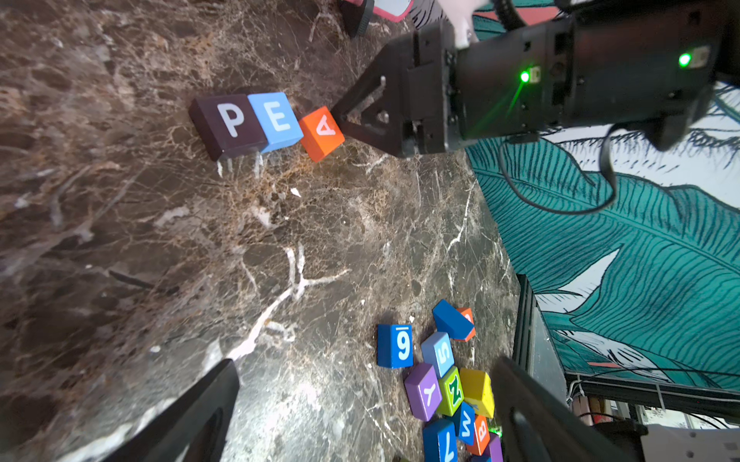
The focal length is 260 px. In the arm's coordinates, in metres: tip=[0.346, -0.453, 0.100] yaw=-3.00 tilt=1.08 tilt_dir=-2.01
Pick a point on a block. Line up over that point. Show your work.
Block: at (322, 131)
Spot straight below the gripper: (264, 357)
Error right in the picture ≈ 0.015 m
Error up in the picture ≈ 0.143 m
Picture right, in the arm's axes = (cos(yaw), sin(yaw)) = (cos(-3.00), sin(-3.00)) = (-0.990, -0.141)
Picture up, in the arm's axes = (-sin(yaw), cos(yaw)) = (0.141, -0.990)
Move = error right · picture right + error up · picture up = 0.015 · (-0.990, -0.141) + 0.143 · (0.141, -0.990) = (0.005, -0.144) m
New position = tip + move = (0.346, -0.453) + (0.005, -0.144) = (0.351, -0.597) m
Distance to move = √(0.005² + (-0.144)²) = 0.144 m
Lined up already (within 0.02 m)? 0.144 ≥ 0.02, so no
